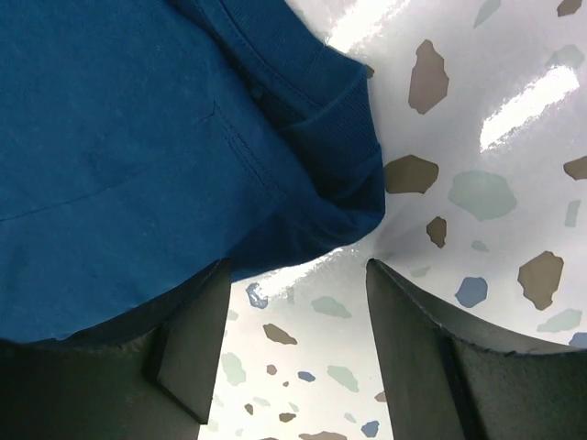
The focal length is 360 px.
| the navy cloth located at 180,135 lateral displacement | Left by 47 mm. |
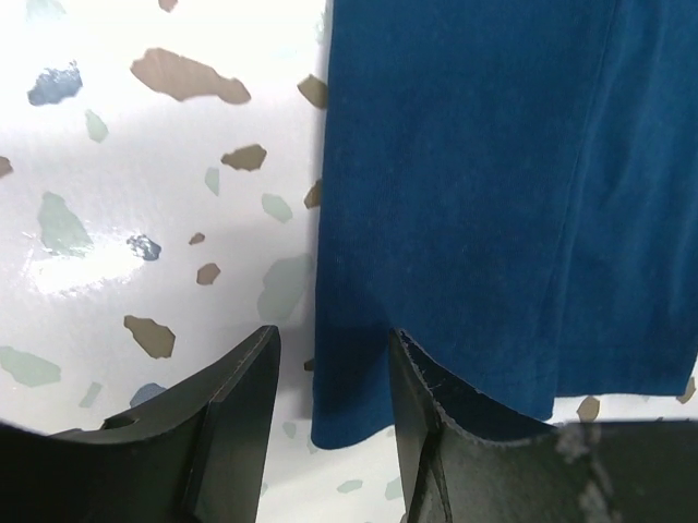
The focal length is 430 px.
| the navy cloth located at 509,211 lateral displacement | Right by 66 mm. |
